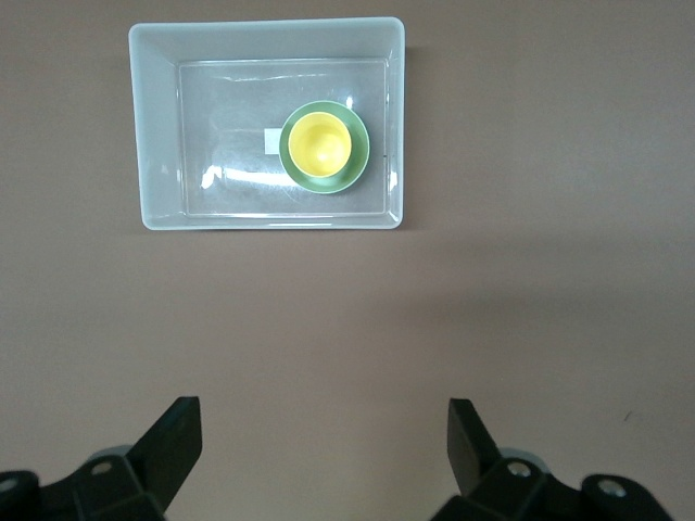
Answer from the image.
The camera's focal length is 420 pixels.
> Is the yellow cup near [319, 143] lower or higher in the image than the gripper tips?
higher
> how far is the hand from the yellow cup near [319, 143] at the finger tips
44.7 cm
